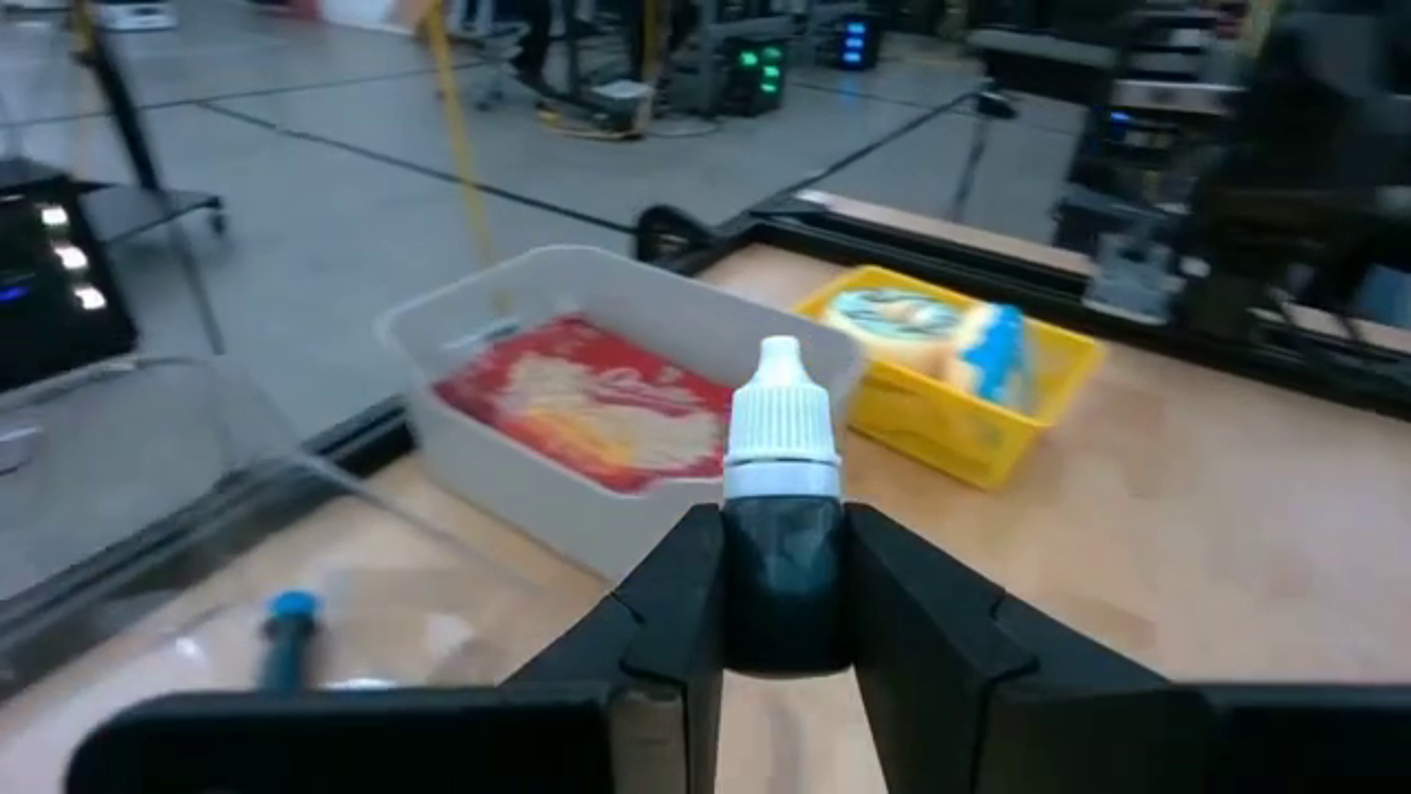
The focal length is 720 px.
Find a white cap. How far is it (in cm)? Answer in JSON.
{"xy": [781, 455], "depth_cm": 9.7}
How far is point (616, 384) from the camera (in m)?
0.362
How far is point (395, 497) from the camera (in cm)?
34.0
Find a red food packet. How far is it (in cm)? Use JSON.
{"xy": [620, 415], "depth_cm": 33.5}
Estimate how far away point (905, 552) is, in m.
0.087
